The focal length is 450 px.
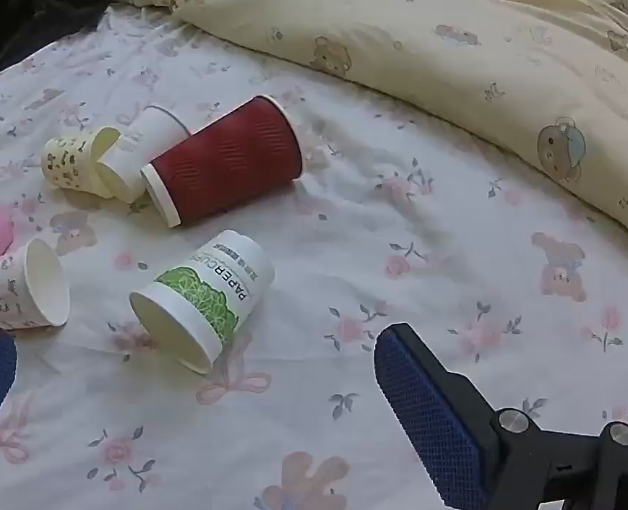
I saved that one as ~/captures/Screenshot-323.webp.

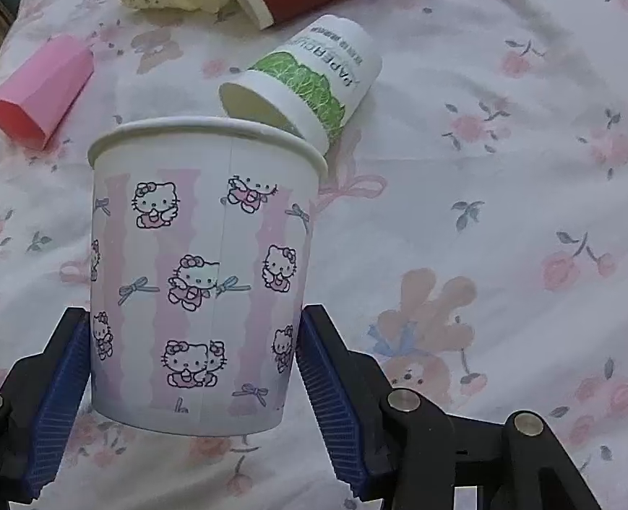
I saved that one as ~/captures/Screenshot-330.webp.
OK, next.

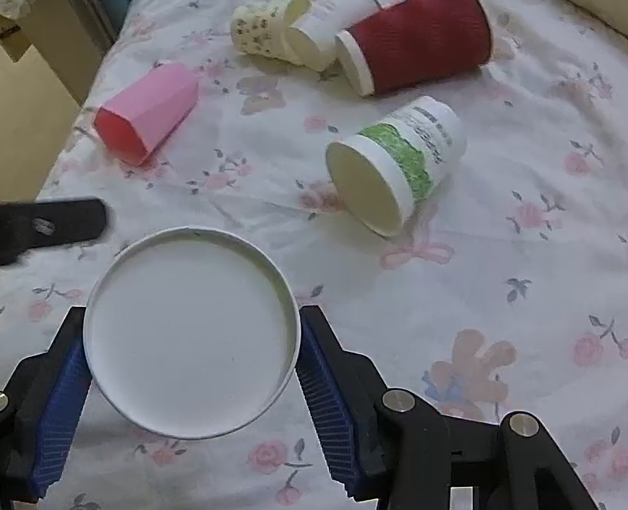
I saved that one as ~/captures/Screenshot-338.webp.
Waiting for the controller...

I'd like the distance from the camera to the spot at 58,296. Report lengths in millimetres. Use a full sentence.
From where the picture was taken, the spot at 58,296 is about 301 mm away.
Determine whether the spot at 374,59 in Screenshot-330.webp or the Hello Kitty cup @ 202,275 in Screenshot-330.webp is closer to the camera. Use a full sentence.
The spot at 374,59 in Screenshot-330.webp and the Hello Kitty cup @ 202,275 in Screenshot-330.webp differ in depth, and the closer of them is the Hello Kitty cup @ 202,275 in Screenshot-330.webp.
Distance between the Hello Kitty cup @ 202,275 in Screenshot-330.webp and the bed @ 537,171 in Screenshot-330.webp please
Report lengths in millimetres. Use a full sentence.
In the real scene, the Hello Kitty cup @ 202,275 in Screenshot-330.webp and the bed @ 537,171 in Screenshot-330.webp are separated by 214 mm, point to point.
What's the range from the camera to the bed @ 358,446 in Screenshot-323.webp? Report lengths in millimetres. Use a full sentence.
The z-distance from the camera to the bed @ 358,446 in Screenshot-323.webp is 257 mm.
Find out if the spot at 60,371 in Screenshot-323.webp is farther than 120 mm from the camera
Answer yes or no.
Yes.
